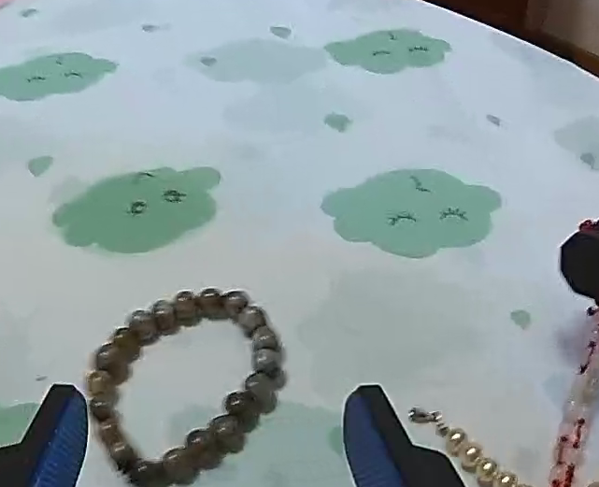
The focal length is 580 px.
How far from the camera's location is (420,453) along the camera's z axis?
9.4cm

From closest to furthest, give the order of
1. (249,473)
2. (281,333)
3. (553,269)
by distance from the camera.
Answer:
(249,473) → (281,333) → (553,269)

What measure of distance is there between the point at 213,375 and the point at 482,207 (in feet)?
0.411

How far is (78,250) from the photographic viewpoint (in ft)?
0.651

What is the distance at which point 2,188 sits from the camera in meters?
0.218

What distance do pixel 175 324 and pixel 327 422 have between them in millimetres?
58

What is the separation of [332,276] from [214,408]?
0.062 meters

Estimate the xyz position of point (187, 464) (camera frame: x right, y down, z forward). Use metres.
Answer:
(-0.029, 0.059, 0.144)

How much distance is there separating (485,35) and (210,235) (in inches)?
8.66

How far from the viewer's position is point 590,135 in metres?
0.258

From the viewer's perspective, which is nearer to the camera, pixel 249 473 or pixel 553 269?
pixel 249 473

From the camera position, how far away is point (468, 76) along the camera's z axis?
286 mm

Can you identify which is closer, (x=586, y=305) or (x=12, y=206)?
(x=586, y=305)

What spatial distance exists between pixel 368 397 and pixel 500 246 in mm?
119

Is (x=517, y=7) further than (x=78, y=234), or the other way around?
(x=517, y=7)

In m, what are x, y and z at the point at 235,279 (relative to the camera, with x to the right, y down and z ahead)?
(-0.022, 0.012, 0.193)

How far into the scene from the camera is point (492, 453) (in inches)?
6.05

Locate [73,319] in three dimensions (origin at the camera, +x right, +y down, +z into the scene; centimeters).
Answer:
(-7.4, 2.5, 17.8)

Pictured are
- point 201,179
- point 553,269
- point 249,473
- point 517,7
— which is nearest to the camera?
point 249,473

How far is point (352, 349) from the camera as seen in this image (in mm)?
178

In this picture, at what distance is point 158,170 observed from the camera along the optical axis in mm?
229

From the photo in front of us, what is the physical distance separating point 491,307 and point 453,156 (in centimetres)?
7.8

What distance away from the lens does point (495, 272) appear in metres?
0.201
